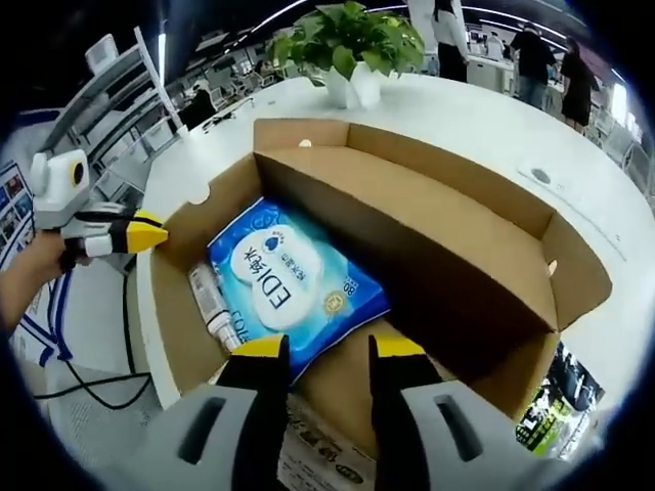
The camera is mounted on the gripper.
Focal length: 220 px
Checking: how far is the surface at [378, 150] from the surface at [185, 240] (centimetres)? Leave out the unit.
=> 26.4
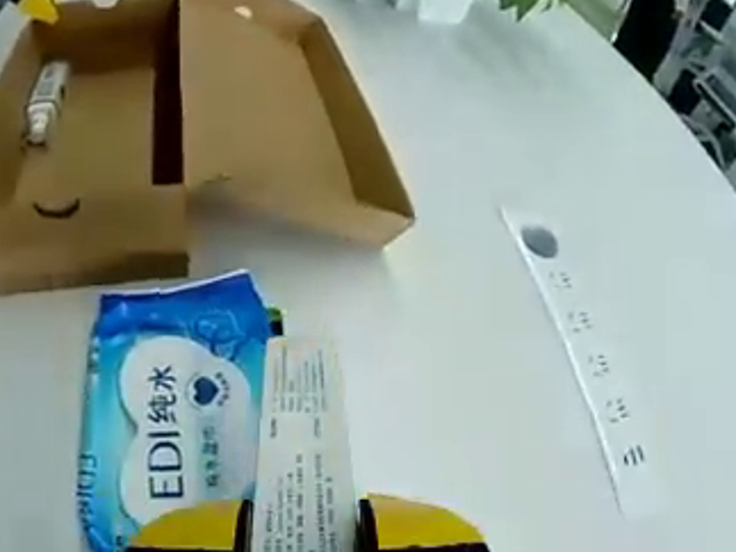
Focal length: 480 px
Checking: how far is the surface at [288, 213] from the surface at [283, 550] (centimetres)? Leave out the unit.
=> 22.3
